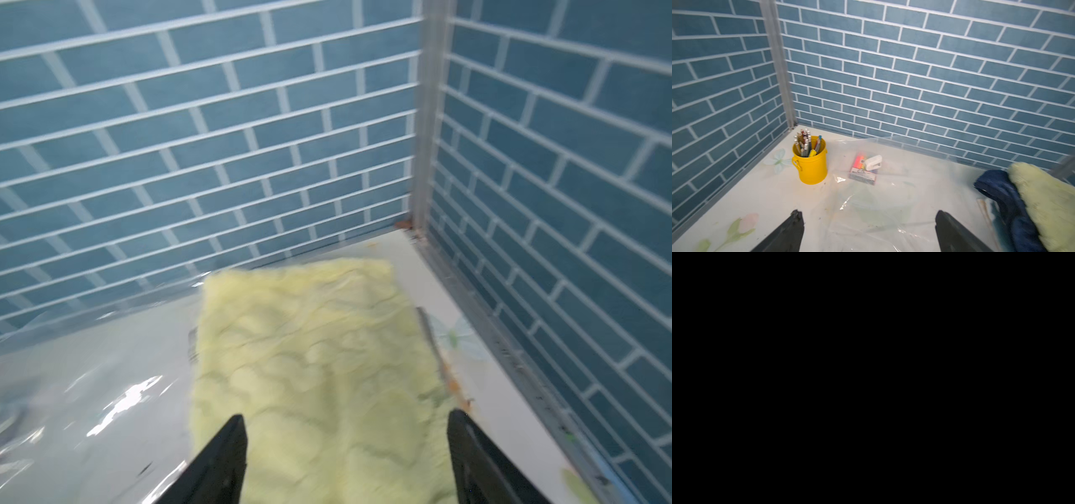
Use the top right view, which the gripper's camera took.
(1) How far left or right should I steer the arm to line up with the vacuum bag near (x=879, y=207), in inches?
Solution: 1.2 in right
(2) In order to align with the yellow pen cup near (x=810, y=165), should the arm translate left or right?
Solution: Left
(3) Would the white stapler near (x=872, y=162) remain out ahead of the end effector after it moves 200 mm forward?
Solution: Yes
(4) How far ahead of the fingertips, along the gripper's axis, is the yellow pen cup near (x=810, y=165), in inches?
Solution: 10.2 in
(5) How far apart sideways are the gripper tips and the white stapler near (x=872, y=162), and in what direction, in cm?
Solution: 1.1 cm right
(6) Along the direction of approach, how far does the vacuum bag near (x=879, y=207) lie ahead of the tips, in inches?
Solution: 8.7 in
